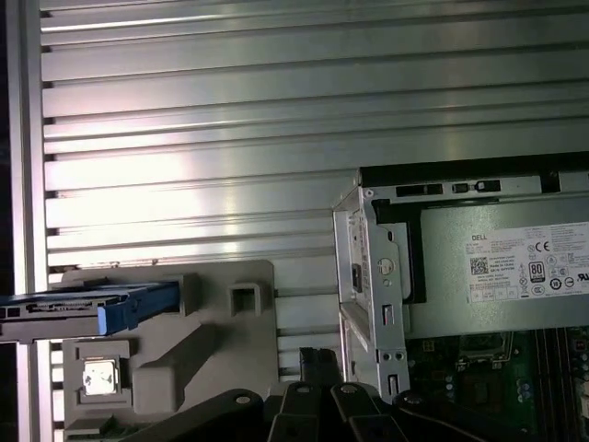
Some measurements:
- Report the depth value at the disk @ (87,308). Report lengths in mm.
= 220
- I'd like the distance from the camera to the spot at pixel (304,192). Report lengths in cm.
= 37.8
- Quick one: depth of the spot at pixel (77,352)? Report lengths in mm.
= 355
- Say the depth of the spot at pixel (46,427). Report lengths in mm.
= 368
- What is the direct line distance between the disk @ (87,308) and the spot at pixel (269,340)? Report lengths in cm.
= 18.8
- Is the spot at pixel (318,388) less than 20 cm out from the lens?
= yes
